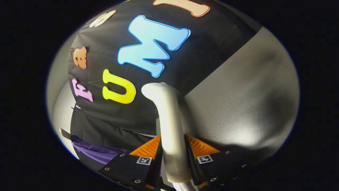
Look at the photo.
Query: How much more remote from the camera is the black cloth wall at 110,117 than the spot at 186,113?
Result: 570 mm
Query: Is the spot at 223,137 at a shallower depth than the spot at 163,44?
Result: yep
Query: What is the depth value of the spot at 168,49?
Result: 346 mm
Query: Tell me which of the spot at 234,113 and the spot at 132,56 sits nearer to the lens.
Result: the spot at 234,113
